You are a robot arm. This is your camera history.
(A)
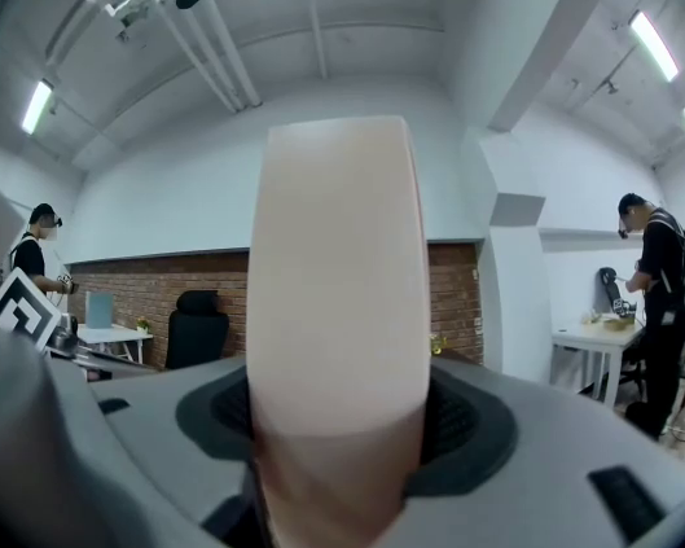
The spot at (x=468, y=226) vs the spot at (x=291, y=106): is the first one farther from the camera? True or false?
False
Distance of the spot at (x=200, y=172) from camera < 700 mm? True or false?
False
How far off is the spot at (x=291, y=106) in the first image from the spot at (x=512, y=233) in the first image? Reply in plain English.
The distance separating the spot at (x=512, y=233) in the first image and the spot at (x=291, y=106) in the first image is roughly 1939 mm.
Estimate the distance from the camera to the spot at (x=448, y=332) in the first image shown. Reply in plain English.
The photo places the spot at (x=448, y=332) in the first image shown at a depth of 1129 mm.
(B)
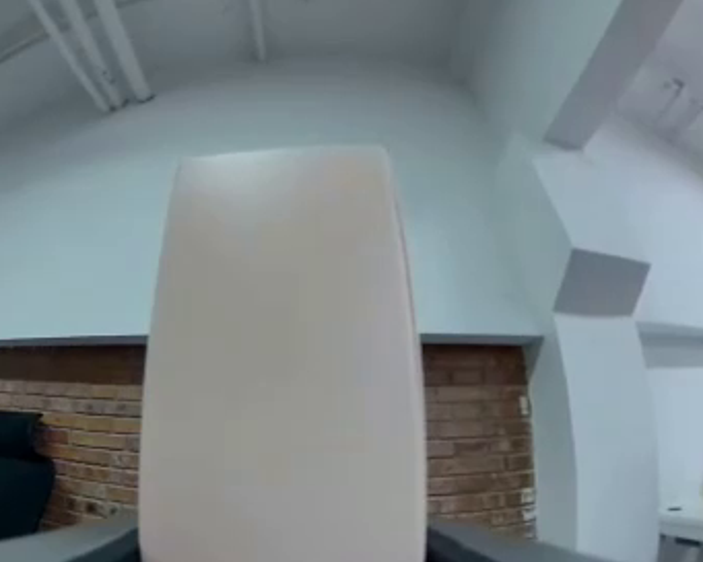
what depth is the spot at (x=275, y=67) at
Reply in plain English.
From where the picture was taken, the spot at (x=275, y=67) is about 1646 mm away.
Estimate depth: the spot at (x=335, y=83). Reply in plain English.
The spot at (x=335, y=83) sits 1583 mm from the camera.
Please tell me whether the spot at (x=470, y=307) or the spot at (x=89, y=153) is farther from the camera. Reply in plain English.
When the spot at (x=470, y=307) and the spot at (x=89, y=153) are compared by camera distance, the farther is the spot at (x=89, y=153).
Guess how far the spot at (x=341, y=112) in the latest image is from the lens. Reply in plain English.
In camera coordinates, the spot at (x=341, y=112) in the latest image has a depth of 1441 mm.
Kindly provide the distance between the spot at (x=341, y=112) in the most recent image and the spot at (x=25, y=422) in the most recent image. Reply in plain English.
The vector from the spot at (x=341, y=112) in the most recent image to the spot at (x=25, y=422) in the most recent image has a length of 1798 mm.
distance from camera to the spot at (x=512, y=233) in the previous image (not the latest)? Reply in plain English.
The camera is separated from the spot at (x=512, y=233) in the previous image (not the latest) by 970 mm.
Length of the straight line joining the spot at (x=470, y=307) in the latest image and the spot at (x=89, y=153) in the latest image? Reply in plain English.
As the crow flies, the spot at (x=470, y=307) in the latest image to the spot at (x=89, y=153) in the latest image is 1824 mm.
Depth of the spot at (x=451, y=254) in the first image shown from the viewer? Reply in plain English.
The spot at (x=451, y=254) in the first image shown is at a depth of 1182 mm.
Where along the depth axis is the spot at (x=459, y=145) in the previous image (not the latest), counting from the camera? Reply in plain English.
The camera's distance to the spot at (x=459, y=145) in the previous image (not the latest) comes out to 1133 mm.
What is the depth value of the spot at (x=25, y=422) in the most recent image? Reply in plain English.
The distance between the lens and the spot at (x=25, y=422) in the most recent image is 610 mm.
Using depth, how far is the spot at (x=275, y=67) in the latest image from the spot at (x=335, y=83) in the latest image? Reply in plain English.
The spot at (x=275, y=67) in the latest image and the spot at (x=335, y=83) in the latest image sit about 385 mm from each other.
